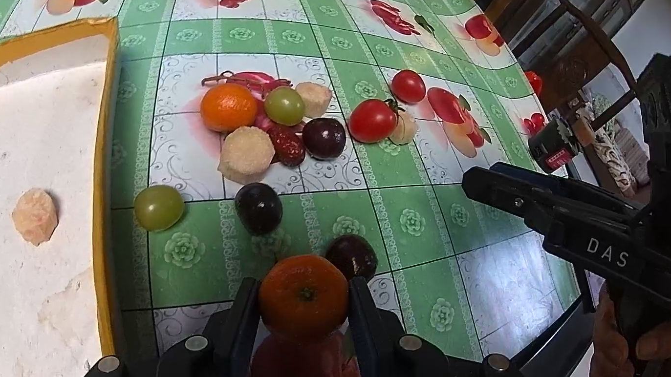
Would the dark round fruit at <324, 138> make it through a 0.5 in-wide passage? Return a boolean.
false

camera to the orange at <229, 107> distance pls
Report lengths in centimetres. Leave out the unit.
16.5

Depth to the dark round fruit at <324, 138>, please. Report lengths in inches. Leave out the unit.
7.2

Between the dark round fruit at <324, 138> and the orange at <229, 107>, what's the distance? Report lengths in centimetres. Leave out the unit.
6.1

